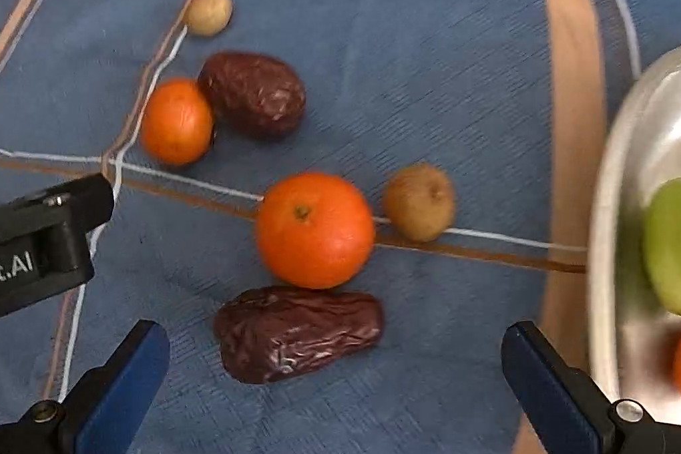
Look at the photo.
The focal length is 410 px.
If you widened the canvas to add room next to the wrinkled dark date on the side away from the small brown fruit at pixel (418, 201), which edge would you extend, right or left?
Left.

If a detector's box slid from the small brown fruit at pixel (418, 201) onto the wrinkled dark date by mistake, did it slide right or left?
Left.

